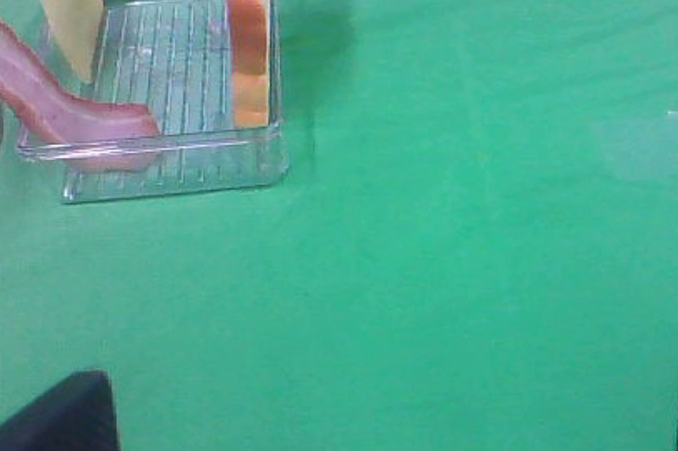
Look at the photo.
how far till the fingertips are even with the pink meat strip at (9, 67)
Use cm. 31.7
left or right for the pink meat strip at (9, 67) left
